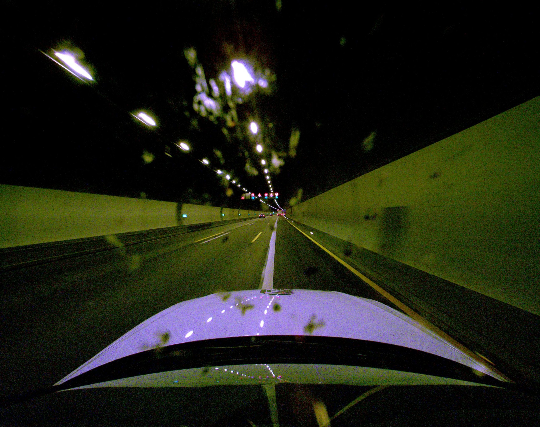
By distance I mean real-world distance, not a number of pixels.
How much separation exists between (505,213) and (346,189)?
7.33 metres

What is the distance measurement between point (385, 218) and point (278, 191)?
44.4 meters

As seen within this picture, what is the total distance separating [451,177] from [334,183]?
25.9 ft

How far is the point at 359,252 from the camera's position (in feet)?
23.4

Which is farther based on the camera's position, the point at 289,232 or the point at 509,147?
the point at 289,232

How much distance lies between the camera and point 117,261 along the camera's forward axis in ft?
20.8

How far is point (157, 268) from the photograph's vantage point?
18.7 feet

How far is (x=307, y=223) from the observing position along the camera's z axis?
933 inches

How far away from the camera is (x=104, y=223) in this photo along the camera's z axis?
15.2 meters

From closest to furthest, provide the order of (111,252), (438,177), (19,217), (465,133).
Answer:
1. (465,133)
2. (438,177)
3. (111,252)
4. (19,217)

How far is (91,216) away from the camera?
14228mm

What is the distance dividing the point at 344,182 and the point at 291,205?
4107 centimetres

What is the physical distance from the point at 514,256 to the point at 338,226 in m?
8.92

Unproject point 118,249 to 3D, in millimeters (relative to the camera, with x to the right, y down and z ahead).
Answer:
(-6649, 1585, 8630)

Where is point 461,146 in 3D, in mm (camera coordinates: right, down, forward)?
(3686, -1268, 3976)

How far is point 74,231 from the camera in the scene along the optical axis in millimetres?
12845

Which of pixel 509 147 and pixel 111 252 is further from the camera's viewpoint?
pixel 111 252

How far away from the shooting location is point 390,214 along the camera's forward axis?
21.9 feet

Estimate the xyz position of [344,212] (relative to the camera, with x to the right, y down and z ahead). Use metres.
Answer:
(3.94, 0.03, 11.20)

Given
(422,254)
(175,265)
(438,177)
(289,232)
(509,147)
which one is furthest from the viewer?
(289,232)

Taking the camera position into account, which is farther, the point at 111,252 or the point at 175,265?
the point at 111,252

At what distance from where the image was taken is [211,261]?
253 inches

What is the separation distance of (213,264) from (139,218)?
17.0 metres
